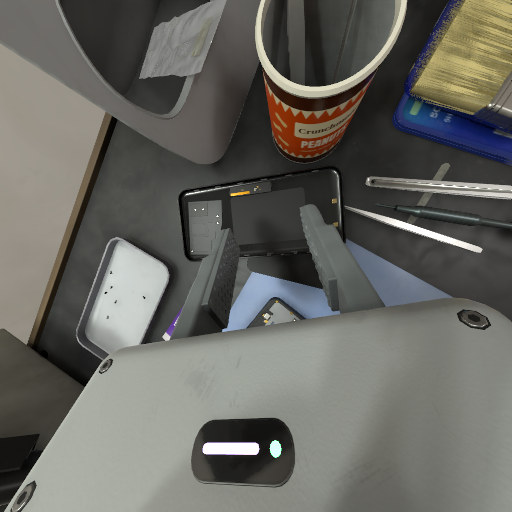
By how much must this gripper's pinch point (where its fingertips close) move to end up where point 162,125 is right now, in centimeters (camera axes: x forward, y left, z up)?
(-1.2, 7.7, 7.0)

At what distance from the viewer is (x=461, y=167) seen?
0.153 metres

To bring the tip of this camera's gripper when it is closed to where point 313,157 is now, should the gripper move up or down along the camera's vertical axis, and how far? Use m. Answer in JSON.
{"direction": "up", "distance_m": 0.063}

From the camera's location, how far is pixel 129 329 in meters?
0.230

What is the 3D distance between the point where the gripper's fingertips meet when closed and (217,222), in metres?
0.069

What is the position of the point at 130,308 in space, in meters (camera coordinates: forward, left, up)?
(0.226, 0.158, -0.066)

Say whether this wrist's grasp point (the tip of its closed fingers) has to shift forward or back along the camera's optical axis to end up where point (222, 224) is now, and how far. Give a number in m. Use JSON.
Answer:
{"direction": "forward", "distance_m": 0.049}

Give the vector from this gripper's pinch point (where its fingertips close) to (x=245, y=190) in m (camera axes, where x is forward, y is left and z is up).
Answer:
(0.037, 0.020, 0.041)

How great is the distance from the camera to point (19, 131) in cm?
67.6

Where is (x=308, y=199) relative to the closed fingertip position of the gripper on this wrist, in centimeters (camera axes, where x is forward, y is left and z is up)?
(3.0, -4.2, 2.9)

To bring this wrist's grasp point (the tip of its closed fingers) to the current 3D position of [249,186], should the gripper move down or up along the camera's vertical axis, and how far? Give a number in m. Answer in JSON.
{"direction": "up", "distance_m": 0.044}

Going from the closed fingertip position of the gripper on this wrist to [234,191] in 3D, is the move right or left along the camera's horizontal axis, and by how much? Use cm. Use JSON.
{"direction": "left", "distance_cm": 3.1}

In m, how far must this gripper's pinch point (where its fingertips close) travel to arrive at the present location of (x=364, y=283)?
0.093

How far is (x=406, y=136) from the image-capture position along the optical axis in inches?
6.19

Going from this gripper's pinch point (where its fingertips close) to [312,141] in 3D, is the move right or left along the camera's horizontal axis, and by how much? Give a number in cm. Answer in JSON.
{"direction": "right", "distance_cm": 3.3}

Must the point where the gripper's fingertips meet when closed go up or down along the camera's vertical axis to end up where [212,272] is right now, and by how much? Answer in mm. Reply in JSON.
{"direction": "down", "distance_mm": 34}

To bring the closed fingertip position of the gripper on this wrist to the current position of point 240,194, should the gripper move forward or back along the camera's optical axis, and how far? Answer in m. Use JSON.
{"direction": "forward", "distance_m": 0.039}

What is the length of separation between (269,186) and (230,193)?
0.133 ft
